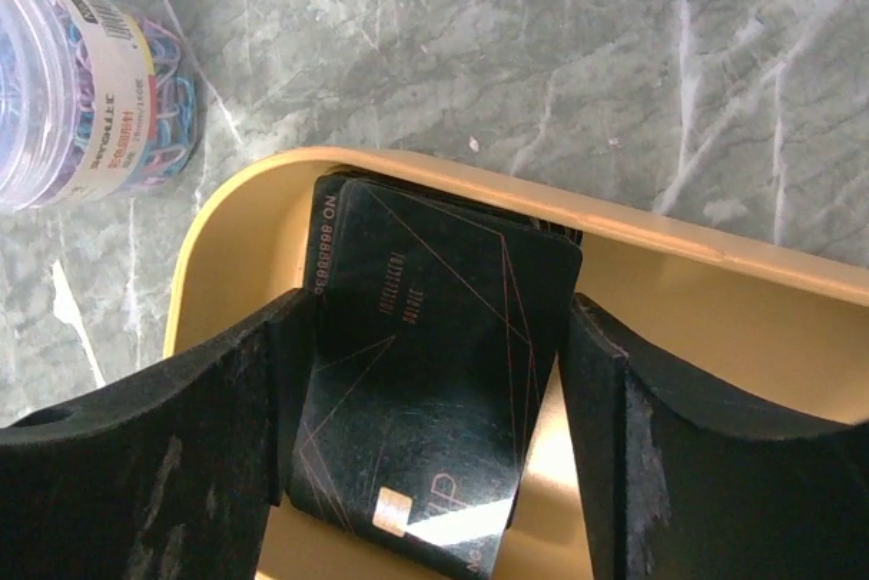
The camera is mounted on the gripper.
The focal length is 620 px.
tool tip to the yellow tray near (759,294)	0.075 m
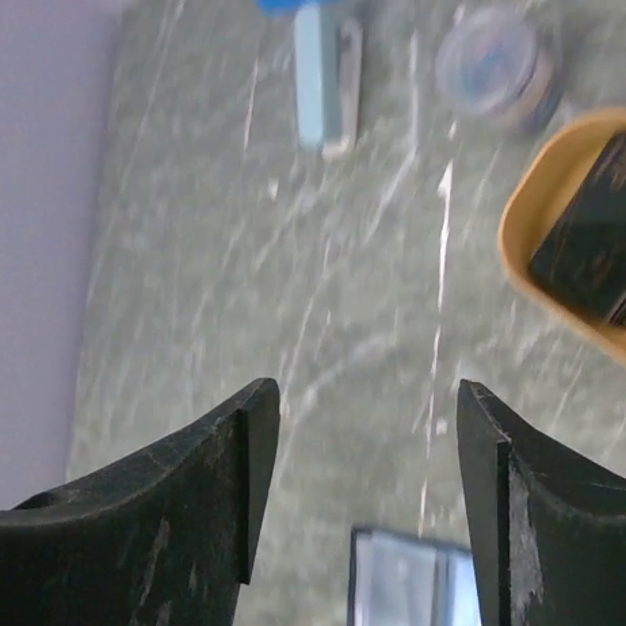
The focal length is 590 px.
tool tip to the card holder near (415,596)	0.268 m
